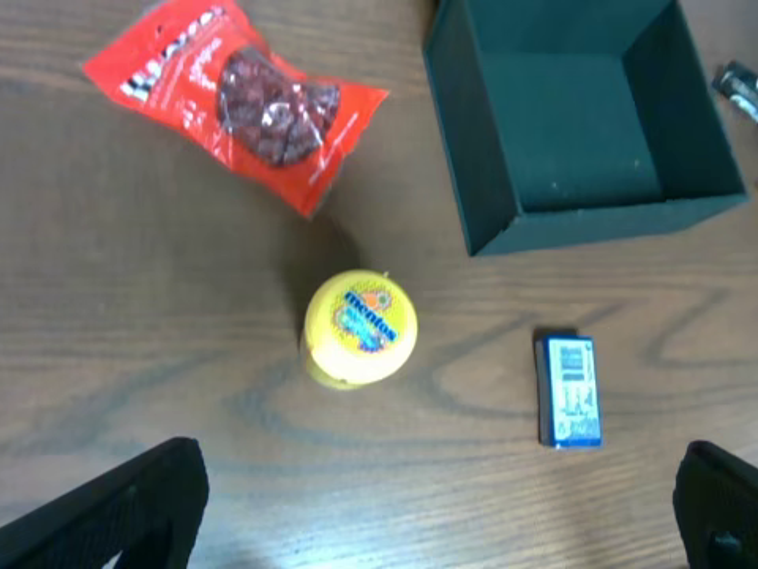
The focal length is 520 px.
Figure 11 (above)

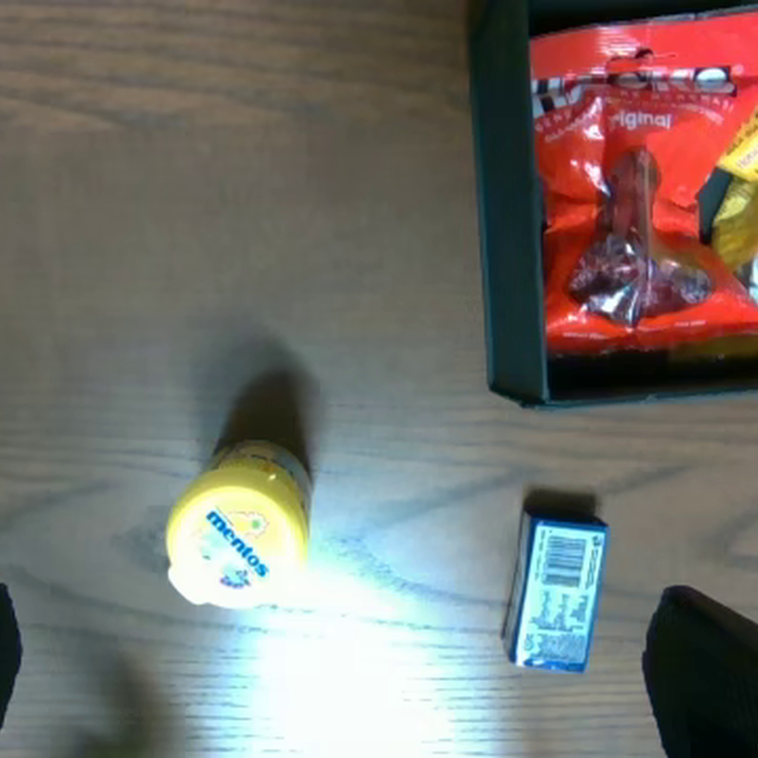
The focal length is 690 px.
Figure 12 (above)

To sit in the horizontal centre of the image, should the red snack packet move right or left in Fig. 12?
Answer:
Left.
